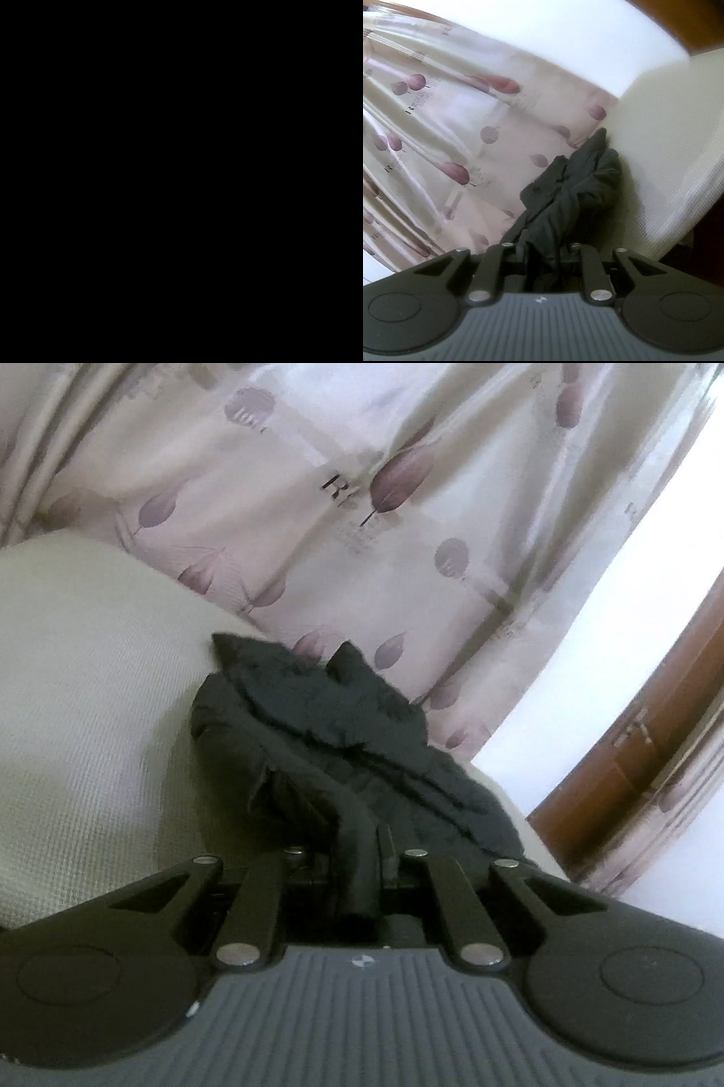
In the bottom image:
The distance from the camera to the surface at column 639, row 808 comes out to one hundred thirty-two centimetres.
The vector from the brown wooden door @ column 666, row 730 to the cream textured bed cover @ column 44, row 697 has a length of one hundred sixty-eight centimetres.
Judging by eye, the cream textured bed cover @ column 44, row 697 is twenty-five centimetres from the camera.
